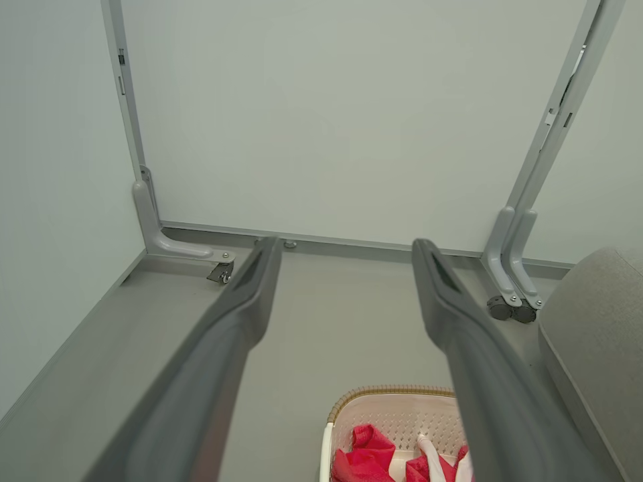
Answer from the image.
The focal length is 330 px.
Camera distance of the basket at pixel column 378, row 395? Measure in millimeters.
The depth is 484 millimeters.

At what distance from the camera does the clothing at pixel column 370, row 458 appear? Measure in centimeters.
Roughly 51.1 centimeters from the viewpoint.

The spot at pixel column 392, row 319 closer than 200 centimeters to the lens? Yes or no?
Yes

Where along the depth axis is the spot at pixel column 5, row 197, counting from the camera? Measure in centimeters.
I'd estimate 42.4 centimeters.

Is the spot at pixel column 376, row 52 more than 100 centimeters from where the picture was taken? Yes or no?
No

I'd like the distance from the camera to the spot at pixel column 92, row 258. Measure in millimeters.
I'd say 621 millimeters.

